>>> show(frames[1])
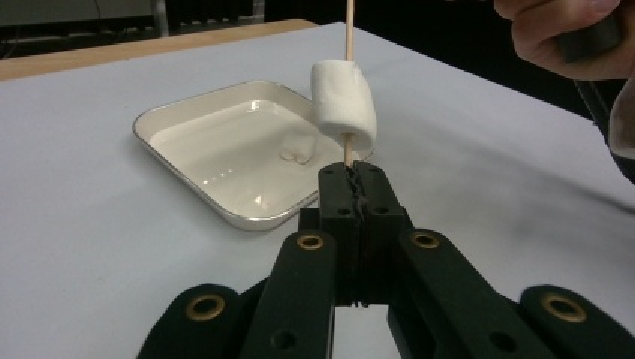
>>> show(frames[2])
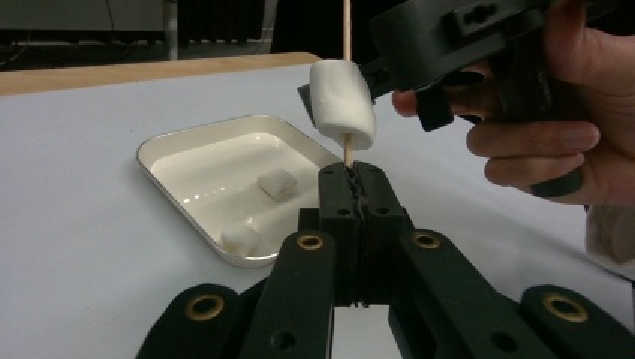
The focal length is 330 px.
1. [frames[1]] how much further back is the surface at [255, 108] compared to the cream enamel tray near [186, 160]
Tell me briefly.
Roughly 7 centimetres.
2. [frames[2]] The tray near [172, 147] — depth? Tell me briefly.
27 centimetres or so.
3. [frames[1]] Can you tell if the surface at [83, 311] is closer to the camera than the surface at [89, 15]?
yes
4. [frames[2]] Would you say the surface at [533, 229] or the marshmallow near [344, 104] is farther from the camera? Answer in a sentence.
My answer is the surface at [533, 229].
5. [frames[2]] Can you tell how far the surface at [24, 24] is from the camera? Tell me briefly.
Around 127 centimetres.
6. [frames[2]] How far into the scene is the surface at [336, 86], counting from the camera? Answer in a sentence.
The camera is 14 centimetres from the surface at [336, 86].
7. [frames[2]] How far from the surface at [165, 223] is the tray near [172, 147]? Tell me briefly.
~8 centimetres
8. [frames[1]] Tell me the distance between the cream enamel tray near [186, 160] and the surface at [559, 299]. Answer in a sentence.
It comes to 24 centimetres.
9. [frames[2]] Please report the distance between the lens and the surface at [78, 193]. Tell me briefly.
Approximately 22 centimetres.
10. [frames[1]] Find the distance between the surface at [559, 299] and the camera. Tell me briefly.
Roughly 6 centimetres from the viewpoint.
